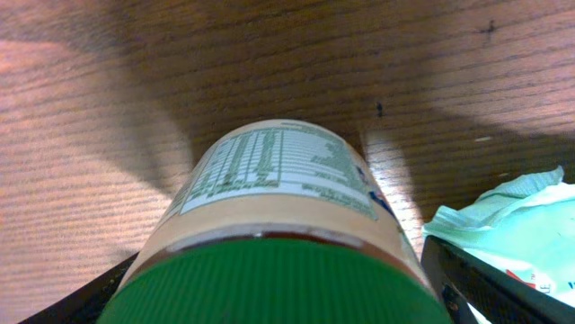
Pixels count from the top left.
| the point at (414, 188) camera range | 0.110 m |
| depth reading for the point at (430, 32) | 0.088 m |
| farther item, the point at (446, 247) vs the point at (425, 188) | the point at (425, 188) |
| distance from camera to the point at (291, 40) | 0.090 m |
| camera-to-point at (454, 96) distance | 0.095 m |
